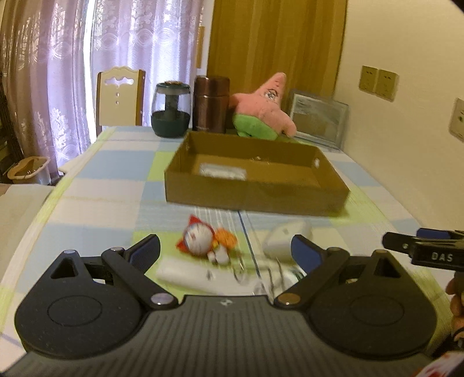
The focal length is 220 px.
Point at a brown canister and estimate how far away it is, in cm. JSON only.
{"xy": [210, 90], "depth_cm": 57.9}
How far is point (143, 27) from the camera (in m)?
1.102
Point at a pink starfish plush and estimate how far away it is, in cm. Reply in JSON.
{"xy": [261, 103], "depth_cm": 61.2}
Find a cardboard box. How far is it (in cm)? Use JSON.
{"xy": [286, 186], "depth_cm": 34.7}
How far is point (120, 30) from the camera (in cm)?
107.2
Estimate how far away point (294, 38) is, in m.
0.600
